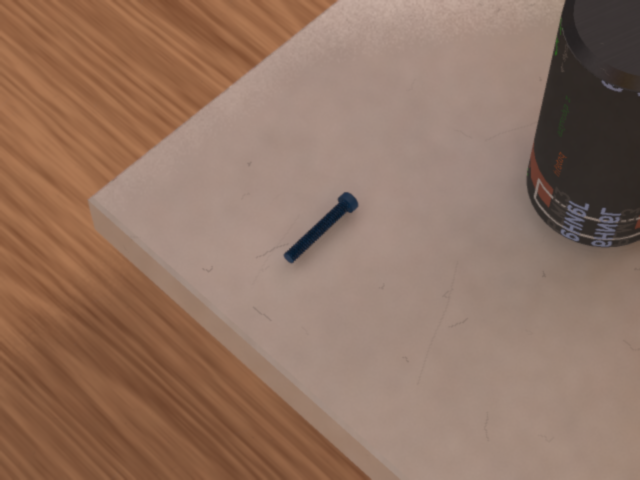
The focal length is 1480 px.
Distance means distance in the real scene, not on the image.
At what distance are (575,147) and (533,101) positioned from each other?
101mm

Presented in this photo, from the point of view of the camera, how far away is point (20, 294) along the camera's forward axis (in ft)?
4.512

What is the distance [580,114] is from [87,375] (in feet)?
2.716

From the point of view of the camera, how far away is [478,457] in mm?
607

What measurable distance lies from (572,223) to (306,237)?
11.7cm

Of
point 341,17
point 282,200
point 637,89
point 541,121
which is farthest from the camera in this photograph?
point 341,17

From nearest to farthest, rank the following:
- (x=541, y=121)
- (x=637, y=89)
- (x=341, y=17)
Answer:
(x=637, y=89)
(x=541, y=121)
(x=341, y=17)

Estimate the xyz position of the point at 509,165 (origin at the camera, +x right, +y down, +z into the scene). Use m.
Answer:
(0.088, -0.034, 0.682)

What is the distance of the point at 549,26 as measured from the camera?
28.51 inches

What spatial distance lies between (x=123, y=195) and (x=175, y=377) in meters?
0.675

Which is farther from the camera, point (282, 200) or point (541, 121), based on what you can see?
point (282, 200)

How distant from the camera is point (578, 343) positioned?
634 mm

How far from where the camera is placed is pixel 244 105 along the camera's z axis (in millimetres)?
699

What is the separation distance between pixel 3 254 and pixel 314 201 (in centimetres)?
78.5

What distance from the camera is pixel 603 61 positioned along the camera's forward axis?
0.559 metres

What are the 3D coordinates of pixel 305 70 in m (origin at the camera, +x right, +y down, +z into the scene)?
(-0.007, -0.082, 0.710)

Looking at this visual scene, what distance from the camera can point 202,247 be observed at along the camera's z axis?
65.9 cm

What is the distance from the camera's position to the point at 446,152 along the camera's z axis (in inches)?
26.99

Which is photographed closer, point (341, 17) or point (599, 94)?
point (599, 94)

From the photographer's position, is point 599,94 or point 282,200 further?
point 282,200

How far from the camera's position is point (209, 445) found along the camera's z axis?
1297mm

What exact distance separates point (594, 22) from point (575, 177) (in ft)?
0.249

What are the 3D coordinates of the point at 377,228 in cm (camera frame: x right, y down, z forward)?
(2.6, -0.5, 66.4)
